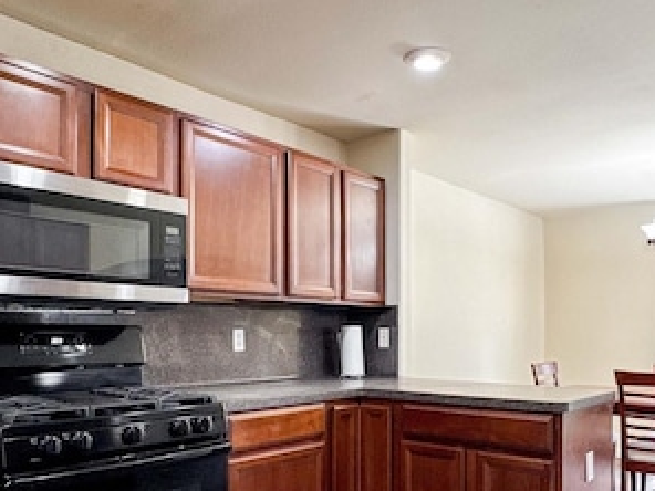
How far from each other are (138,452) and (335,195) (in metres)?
1.84

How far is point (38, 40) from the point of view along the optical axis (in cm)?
259

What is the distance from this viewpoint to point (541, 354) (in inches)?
237

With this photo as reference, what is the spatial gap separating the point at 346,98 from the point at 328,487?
1.96 metres

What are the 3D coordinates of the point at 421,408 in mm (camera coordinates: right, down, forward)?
(431, 750, 2625)

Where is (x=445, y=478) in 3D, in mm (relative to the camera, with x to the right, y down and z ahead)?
(525, 1036, 2504)

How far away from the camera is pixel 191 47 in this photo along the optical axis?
271cm

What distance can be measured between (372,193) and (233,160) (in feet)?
3.41

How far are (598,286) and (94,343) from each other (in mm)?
4897

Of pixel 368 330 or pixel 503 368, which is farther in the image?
pixel 503 368

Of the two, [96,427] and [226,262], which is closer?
[96,427]

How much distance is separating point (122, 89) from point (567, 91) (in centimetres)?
215

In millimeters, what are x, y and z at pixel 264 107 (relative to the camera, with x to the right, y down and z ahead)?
(-335, -728, 3386)

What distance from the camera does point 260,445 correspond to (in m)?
2.40

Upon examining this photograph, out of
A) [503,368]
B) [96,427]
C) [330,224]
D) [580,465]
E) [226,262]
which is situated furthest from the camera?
[503,368]

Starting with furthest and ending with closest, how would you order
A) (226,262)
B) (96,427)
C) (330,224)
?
(330,224), (226,262), (96,427)

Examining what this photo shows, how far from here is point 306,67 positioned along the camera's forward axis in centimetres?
286

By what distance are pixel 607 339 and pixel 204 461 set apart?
477 cm

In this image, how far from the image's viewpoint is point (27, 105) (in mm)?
2238

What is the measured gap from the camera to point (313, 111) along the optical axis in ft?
11.2

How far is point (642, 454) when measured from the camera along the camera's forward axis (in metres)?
3.40

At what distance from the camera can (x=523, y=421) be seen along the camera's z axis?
2.29 metres

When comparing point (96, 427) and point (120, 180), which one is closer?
point (96, 427)
